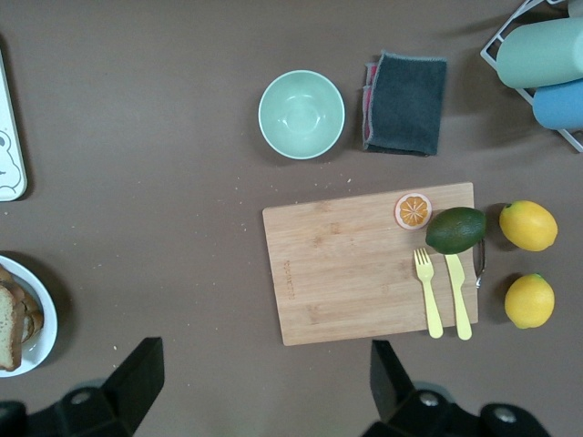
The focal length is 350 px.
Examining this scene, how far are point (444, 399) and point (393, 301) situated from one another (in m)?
0.49

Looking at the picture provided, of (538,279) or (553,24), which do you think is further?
(538,279)

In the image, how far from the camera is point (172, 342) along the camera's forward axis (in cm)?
62.0

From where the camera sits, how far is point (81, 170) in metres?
0.56

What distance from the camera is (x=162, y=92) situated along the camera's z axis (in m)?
0.54

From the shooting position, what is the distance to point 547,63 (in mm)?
415

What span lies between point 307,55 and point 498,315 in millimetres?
527

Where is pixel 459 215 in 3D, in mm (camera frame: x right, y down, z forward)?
(235, -7, 497)

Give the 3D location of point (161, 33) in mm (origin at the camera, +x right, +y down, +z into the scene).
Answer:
(-198, -280, 523)

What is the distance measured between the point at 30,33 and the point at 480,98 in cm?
68.6

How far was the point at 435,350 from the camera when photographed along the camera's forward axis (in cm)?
60.7

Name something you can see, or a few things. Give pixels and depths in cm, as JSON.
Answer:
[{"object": "cutting board", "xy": [370, 265], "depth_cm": 56.6}, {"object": "plate", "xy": [42, 332], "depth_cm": 59.7}]

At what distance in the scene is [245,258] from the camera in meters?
0.59

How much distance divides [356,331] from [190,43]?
0.53 meters

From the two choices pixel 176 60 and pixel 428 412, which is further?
pixel 176 60

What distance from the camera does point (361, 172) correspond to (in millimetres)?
554

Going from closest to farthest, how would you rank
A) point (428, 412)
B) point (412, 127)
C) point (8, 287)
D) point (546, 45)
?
1. point (428, 412)
2. point (546, 45)
3. point (412, 127)
4. point (8, 287)

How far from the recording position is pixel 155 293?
1.978ft
